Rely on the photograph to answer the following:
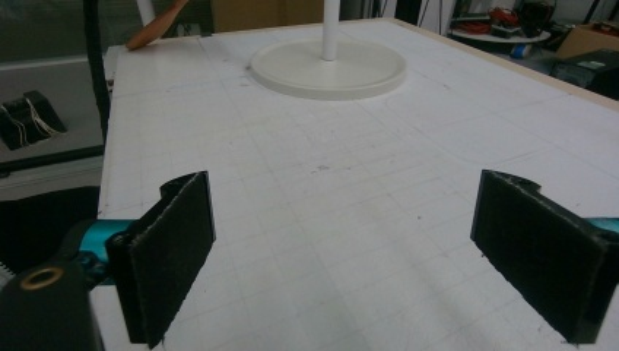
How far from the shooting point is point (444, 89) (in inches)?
15.12

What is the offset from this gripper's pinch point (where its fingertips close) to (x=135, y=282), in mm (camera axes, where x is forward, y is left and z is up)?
(-50, 43, -15)

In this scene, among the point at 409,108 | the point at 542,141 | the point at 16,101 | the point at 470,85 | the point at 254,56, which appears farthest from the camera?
the point at 16,101

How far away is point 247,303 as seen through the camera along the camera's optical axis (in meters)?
0.165

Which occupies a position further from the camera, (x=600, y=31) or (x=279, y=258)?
(x=600, y=31)

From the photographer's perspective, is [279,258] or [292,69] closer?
[279,258]

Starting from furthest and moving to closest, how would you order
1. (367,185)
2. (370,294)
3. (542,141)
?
(542,141), (367,185), (370,294)

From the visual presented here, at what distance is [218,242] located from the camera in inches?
7.73

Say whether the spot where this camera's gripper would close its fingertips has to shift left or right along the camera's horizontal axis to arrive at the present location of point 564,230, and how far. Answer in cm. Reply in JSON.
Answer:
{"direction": "right", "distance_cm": 4.4}

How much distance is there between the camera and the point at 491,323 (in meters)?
0.157

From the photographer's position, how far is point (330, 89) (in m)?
0.353

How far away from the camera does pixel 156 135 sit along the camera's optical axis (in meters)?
0.295

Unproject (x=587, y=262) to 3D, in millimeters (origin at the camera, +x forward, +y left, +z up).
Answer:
(60, -53, -17)

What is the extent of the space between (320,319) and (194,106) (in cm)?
27.1

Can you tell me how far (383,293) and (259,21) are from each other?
5.995 ft

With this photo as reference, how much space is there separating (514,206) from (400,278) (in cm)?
10.9

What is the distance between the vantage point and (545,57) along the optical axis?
2.618 meters

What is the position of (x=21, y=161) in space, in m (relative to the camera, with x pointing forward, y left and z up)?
(1.287, 1.176, 0.055)

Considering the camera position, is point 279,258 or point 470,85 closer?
point 279,258

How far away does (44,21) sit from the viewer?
2123mm

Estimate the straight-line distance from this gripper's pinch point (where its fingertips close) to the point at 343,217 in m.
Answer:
0.106

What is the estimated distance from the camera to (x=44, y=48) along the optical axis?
220.8 centimetres

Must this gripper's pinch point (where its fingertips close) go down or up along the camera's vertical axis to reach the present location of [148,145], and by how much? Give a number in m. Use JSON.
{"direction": "up", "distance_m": 0.033}

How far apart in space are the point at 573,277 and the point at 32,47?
9.916 ft

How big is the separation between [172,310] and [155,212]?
24mm

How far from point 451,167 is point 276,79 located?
0.220 meters

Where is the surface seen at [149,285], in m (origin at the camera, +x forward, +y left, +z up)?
(0.066, 0.033, -0.023)
